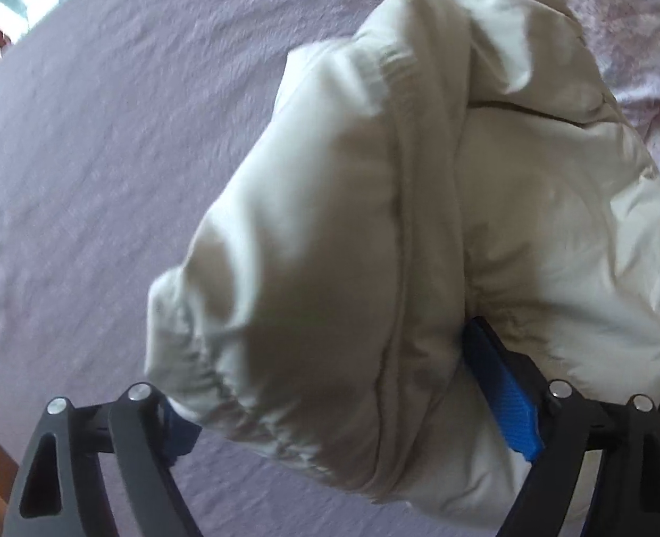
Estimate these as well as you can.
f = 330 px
Is the lilac bedsheet near x=86, y=132 at a shallower depth than the point at x=111, y=462? (Y/N) N.
So how far away from us is the point at x=299, y=486 in this picture? 12.2 cm.
what is distance of the point at x=192, y=147 to the camera 13.7 cm.
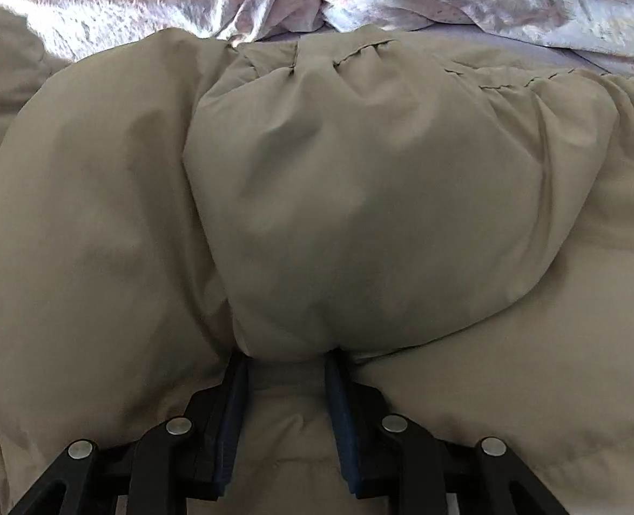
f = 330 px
So how far away from us is the jacket near x=370, y=188 in this picture? 8.2 cm.
what is distance of the point at x=395, y=365 to the camera 9.7 cm.
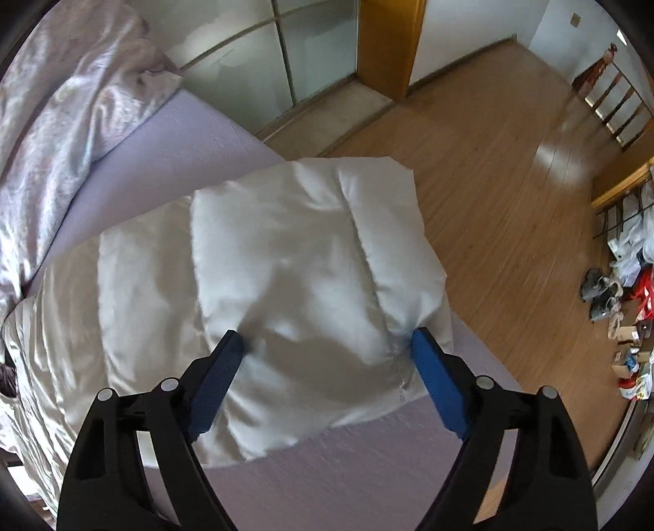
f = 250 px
So how far away from us is the sleeve near x=311, y=262 in this picture? 11.9 cm.
what is distance of the point at x=526, y=240 to the camera 91.2 cm.
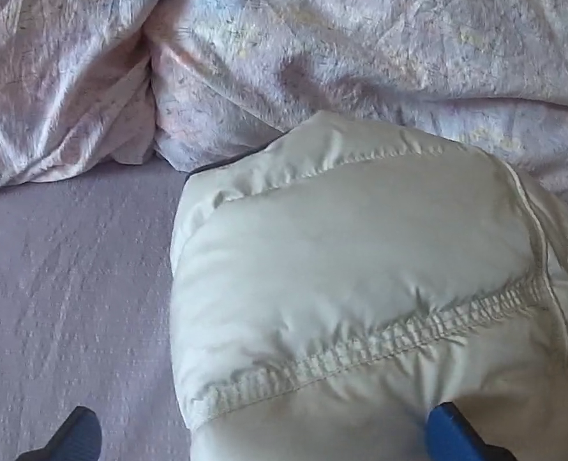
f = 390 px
So how far away from us is the crumpled lilac floral duvet near x=268, y=25 in this picture? 26.1 cm.
what is distance of the point at x=156, y=76 to the camera 28.1 cm.
